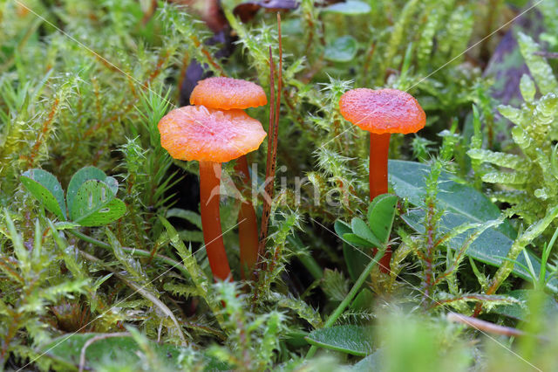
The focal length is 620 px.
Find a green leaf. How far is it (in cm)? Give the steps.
Position in the image: (459, 214)
Endpoints: (388, 165), (557, 287)
Span in the image = sqrt((557 - 388)^2 + (287 - 165)^2) = 208 px
Actual span: about 3.7 cm
Distance from the camera = focal length * actual span / span in the image = 620 * 3.7 / 208 = 11.0 cm
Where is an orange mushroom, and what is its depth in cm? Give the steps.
Position in the image: (228, 101)
Endpoints: (223, 77), (248, 276)
Span in the image = sqrt((248 - 223)^2 + (276 - 77)^2) = 201 px
Actual span: about 3.4 cm
Distance from the camera = focal length * actual span / span in the image = 620 * 3.4 / 201 = 10.5 cm
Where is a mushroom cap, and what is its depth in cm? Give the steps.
Position in the image: (209, 134)
Endpoints: (159, 131), (265, 135)
Span in the image = sqrt((265 - 159)^2 + (135 - 131)^2) = 106 px
Actual span: about 1.6 cm
Distance from the camera = focal length * actual span / span in the image = 620 * 1.6 / 106 = 9.4 cm
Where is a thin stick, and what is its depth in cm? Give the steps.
Position in the image: (275, 126)
Endpoints: (270, 271), (279, 14)
Span in the image = sqrt((279 - 270)^2 + (271 - 14)^2) = 257 px
Actual span: about 4.3 cm
Distance from the camera = focal length * actual span / span in the image = 620 * 4.3 / 257 = 10.4 cm
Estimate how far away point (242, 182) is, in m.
0.112
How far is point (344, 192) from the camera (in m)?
0.107
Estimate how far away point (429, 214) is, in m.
0.100
